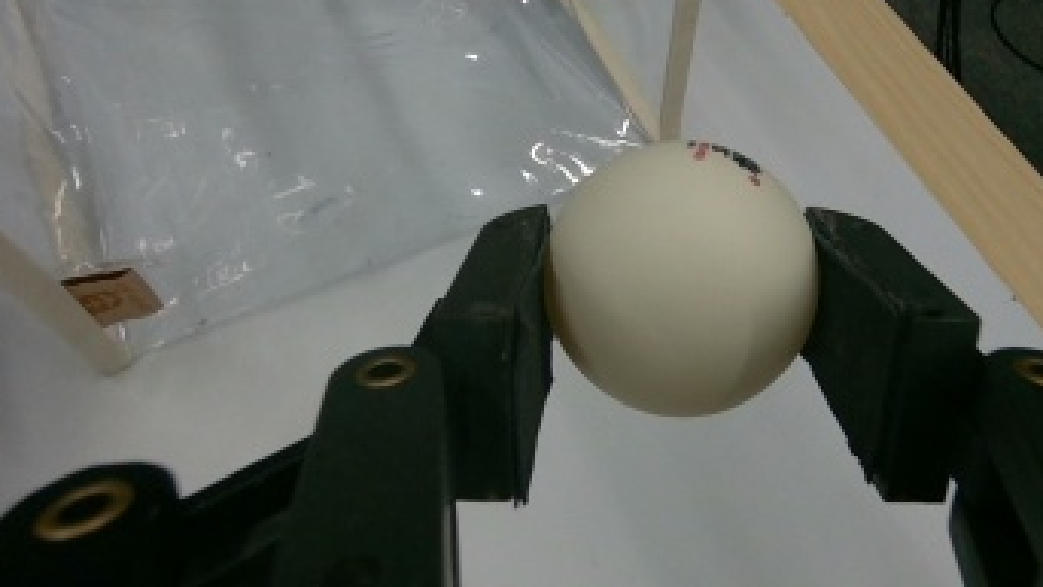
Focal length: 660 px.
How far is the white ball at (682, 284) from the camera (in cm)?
8.8
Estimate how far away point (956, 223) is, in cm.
33.9
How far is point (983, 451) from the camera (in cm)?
6.9
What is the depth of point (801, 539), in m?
0.251
